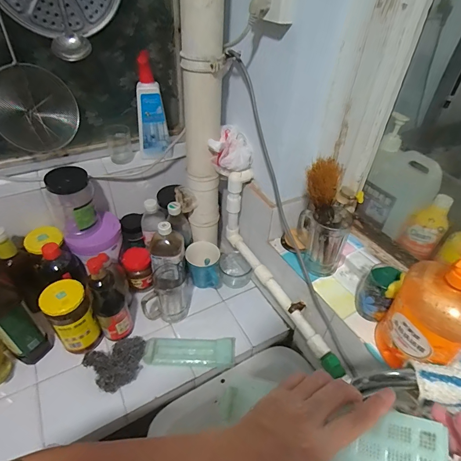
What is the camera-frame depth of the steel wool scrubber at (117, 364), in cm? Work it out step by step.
Opposite edges: (82, 364), (145, 341)
Actual size across the line of sight ≈ 14.7 cm
Apparent size = √((145 - 82)² + (364 - 341)²) = 67 px
Focal length ≈ 320 px
Depth = focal length · actual size / apparent size = 320 · 14.7 / 67 = 70.2 cm
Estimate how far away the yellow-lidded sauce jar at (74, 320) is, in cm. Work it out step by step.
Opposite edges: (54, 282), (89, 350)
Actual size across the line of sight ≈ 16.6 cm
Apparent size = √((89 - 54)² + (350 - 282)²) = 76 px
Depth = focal length · actual size / apparent size = 320 · 16.6 / 76 = 69.9 cm
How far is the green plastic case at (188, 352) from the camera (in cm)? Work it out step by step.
Opposite edges: (144, 353), (235, 352)
Actual size across the line of sight ≈ 21.0 cm
Apparent size = √((235 - 144)² + (353 - 352)²) = 91 px
Depth = focal length · actual size / apparent size = 320 · 21.0 / 91 = 73.8 cm
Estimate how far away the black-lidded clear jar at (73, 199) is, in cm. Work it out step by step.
Opposite edges: (64, 166), (79, 231)
Actual size across the line of sight ≈ 15.2 cm
Apparent size = √((79 - 64)² + (231 - 166)²) = 67 px
Depth = focal length · actual size / apparent size = 320 · 15.2 / 67 = 72.6 cm
